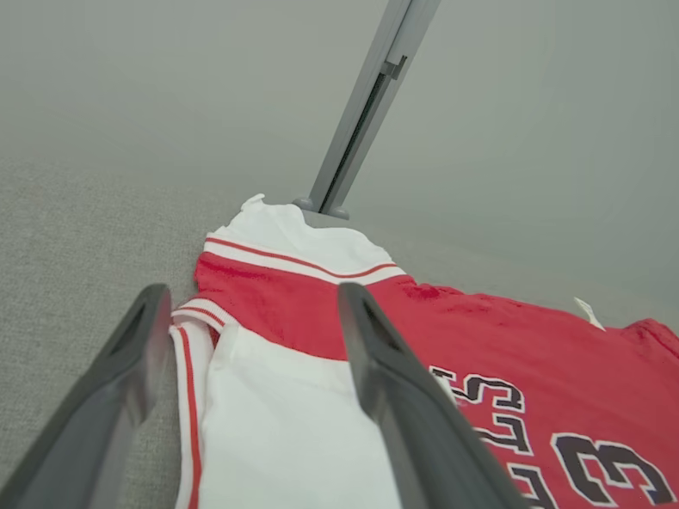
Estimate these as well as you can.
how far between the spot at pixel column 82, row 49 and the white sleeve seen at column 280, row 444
Approximately 24.5 inches.

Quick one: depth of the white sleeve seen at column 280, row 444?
Depth: 7.0 inches.

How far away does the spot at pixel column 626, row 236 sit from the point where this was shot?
Roughly 37.7 inches.

